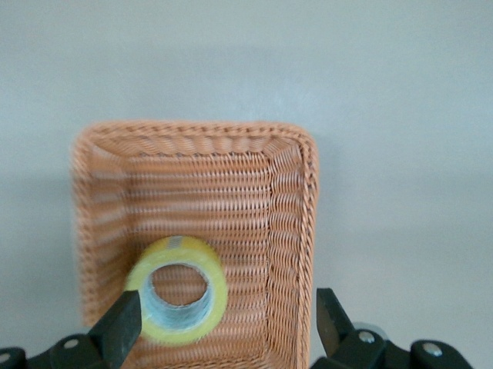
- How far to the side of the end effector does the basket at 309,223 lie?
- Right: 8 centimetres
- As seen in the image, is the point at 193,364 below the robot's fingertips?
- Yes
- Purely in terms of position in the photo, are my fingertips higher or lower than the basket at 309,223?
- Lower
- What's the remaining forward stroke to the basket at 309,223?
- Roughly 15 centimetres
